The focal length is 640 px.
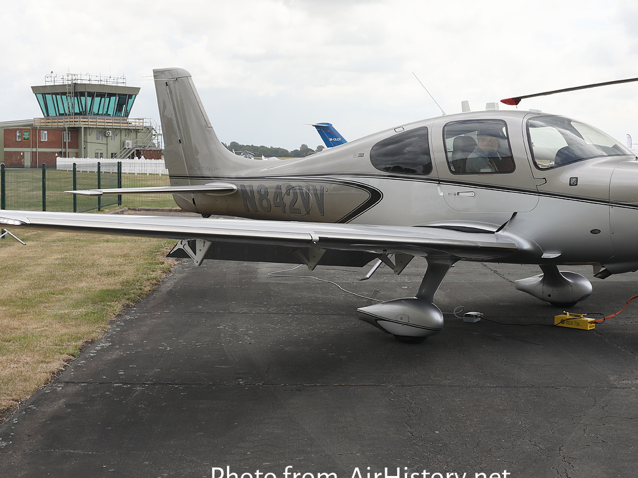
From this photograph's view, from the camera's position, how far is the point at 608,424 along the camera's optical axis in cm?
441

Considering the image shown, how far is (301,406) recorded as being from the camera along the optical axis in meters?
4.93

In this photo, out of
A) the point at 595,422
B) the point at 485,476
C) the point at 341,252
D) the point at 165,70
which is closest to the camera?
the point at 485,476

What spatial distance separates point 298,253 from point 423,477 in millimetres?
3319

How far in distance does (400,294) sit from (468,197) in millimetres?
2806

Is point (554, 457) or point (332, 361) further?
point (332, 361)

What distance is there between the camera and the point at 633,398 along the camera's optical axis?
4923 millimetres

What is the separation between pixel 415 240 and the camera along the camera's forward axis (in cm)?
588

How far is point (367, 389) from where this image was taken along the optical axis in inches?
207

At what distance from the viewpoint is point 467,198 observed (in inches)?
267

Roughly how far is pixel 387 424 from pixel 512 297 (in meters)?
4.90

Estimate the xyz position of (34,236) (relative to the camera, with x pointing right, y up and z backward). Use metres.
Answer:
(-6.75, 0.08, -15.62)

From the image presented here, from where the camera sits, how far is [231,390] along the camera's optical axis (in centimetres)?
529

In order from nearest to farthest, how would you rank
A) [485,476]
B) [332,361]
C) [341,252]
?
[485,476] → [332,361] → [341,252]

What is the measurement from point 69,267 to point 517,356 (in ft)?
26.2

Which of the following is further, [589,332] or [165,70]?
[165,70]

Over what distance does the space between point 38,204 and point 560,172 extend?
19453 mm

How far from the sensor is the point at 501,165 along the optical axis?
6552 mm

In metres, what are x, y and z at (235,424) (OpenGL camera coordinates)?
(-0.58, -1.30, -4.58)

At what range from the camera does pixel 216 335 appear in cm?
701

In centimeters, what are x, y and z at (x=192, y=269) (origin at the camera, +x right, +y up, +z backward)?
(-228, -54, -1174)

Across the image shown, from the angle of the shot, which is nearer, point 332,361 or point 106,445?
point 106,445

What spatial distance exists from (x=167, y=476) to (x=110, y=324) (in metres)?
4.04
